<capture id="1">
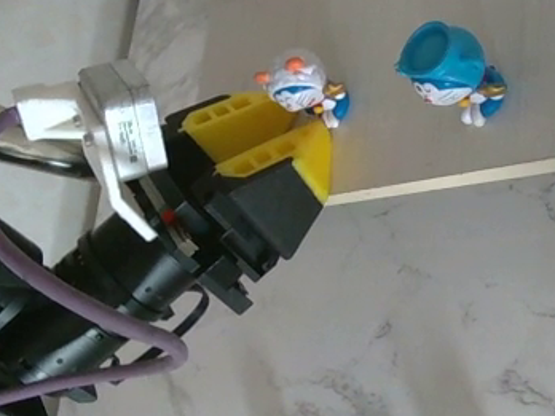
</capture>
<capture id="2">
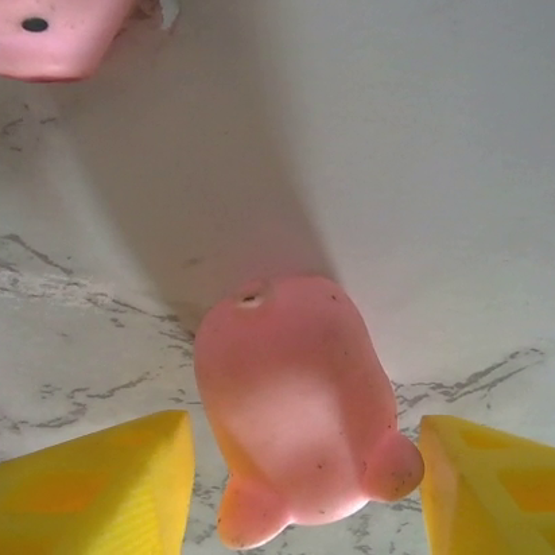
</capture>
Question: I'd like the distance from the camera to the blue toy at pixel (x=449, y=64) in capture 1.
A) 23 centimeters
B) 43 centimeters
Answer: A) 23 centimeters

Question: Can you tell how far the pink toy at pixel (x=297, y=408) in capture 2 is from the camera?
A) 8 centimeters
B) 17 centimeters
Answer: A) 8 centimeters

